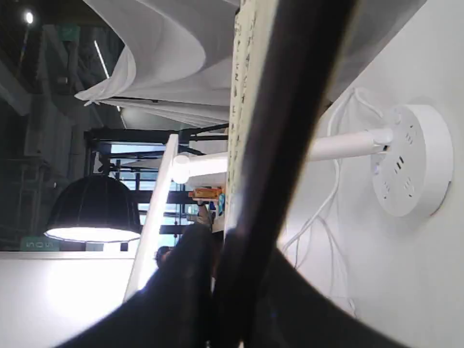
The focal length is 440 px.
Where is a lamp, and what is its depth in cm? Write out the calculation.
Location: (94, 214)
Edges: (53, 207), (138, 210)
Size in the image = √((138 - 53)² + (210 - 207)²) = 85 px
Real size ≈ 73.5 cm
Depth = focal length · real size / size in the image = 440 · 73.5 / 85 = 380.5 cm
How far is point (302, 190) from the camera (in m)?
1.10
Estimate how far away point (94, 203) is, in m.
3.68
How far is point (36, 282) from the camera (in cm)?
419.3
